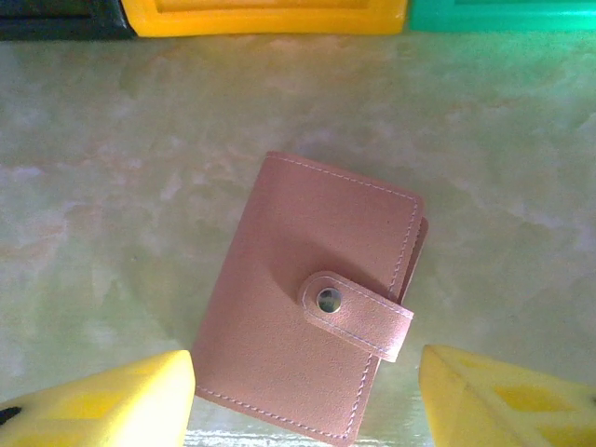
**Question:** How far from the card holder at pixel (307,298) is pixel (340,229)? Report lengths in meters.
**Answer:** 0.031 m

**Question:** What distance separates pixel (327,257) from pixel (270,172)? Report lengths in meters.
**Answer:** 0.045 m

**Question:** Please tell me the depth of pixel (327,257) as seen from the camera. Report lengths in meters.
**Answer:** 0.148 m

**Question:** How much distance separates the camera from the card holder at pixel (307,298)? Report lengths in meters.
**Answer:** 0.142 m

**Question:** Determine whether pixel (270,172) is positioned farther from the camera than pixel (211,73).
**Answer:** No

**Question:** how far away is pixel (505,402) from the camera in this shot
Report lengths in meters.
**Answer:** 0.066 m

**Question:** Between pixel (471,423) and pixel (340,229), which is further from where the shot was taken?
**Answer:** Pixel (340,229)

